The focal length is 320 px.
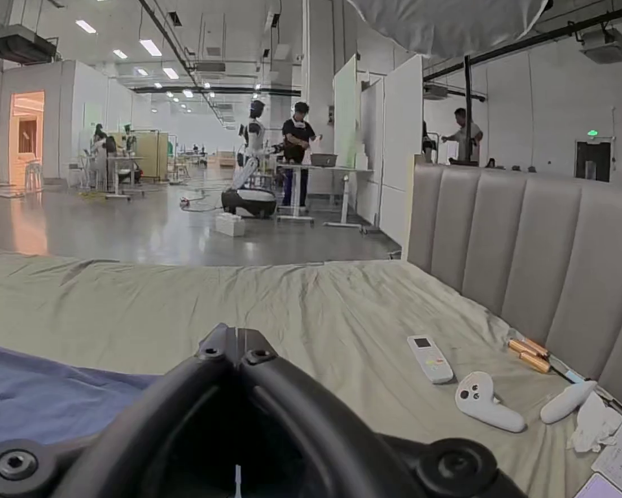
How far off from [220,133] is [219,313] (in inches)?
265.58

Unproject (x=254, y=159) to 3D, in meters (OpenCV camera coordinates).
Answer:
(-0.697, -1.132, 3.912)

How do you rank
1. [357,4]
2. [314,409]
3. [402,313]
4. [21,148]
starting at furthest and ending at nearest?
[21,148] > [357,4] > [402,313] > [314,409]

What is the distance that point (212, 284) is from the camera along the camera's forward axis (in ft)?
2.767

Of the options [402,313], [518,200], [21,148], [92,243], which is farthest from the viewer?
[21,148]

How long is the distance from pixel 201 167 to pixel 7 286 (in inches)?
244.83

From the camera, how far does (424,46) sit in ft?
3.380

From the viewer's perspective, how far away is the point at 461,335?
663 millimetres

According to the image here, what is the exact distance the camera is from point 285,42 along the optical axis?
6255 millimetres

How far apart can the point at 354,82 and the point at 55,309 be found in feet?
13.048

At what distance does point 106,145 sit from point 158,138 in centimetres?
130.7

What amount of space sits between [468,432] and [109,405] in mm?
518

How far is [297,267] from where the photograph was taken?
1042 millimetres

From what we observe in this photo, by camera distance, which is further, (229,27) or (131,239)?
(229,27)

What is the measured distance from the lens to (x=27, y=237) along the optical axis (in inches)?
96.00

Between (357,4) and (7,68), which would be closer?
(357,4)

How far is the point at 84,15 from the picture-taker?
4485 millimetres

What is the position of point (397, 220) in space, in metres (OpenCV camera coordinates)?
(0.860, -0.258, 3.123)

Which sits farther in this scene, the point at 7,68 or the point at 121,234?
the point at 7,68

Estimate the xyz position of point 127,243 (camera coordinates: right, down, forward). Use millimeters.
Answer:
(-1746, -7, 2734)

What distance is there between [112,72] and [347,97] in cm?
605.2

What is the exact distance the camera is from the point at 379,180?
3.562 m

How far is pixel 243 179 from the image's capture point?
13.119ft
